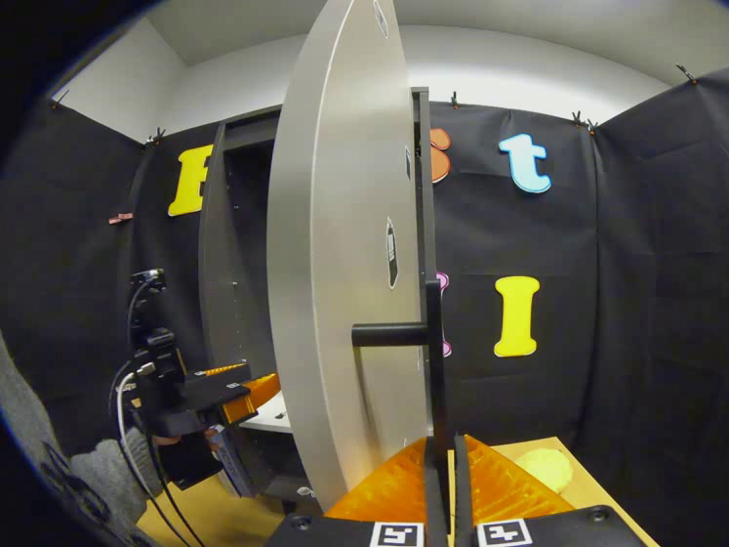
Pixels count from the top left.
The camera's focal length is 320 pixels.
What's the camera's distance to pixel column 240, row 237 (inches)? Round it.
24 in
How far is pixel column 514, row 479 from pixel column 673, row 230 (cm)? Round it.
107 cm
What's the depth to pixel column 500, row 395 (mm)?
898 mm
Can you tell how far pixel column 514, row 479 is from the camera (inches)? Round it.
3 in
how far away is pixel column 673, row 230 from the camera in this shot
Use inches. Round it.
24 in
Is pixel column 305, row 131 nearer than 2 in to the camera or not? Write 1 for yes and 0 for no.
0
